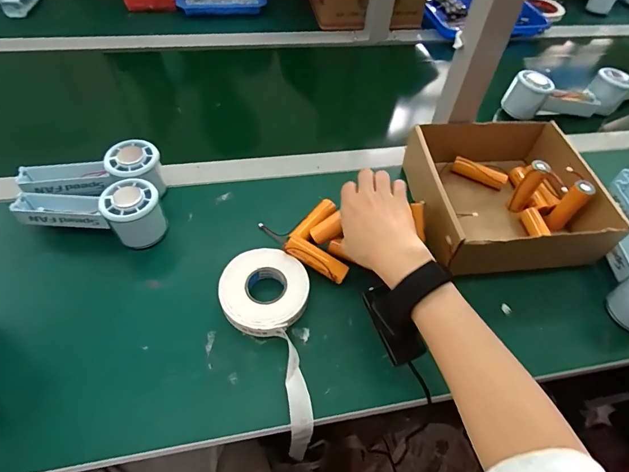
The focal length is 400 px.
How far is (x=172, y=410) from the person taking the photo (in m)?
0.359

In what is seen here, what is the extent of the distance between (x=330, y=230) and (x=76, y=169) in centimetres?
30.6

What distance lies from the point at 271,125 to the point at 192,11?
19.64 inches

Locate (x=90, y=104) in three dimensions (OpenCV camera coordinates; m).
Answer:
(-0.702, -0.415, 1.244)

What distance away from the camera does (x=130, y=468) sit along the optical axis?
460 millimetres

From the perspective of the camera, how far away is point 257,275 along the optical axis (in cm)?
42.6

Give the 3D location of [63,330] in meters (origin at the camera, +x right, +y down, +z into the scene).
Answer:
(-0.249, 0.094, 0.404)

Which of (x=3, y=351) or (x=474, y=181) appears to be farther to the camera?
(x=474, y=181)

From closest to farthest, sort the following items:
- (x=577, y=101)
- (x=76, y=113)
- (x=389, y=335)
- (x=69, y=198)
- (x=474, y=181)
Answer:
(x=389, y=335)
(x=69, y=198)
(x=474, y=181)
(x=577, y=101)
(x=76, y=113)

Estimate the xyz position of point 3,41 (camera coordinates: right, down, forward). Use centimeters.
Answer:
(-52.6, -33.0, 66.9)

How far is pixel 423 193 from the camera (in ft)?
1.561

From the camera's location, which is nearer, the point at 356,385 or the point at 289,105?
the point at 356,385

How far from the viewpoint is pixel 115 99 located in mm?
1245

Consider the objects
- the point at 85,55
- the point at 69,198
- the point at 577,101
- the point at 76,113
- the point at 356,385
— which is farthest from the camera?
the point at 76,113

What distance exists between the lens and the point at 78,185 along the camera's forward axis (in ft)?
1.515

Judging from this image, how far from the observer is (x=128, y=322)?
40.4 cm

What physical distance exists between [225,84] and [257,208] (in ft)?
2.550

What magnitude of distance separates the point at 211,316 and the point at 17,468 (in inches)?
7.24

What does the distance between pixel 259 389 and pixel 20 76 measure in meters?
1.223

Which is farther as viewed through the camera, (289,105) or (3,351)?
(289,105)

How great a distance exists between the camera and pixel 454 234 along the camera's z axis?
0.413m

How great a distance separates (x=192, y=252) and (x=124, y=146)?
0.151 metres

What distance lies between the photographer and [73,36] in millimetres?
703
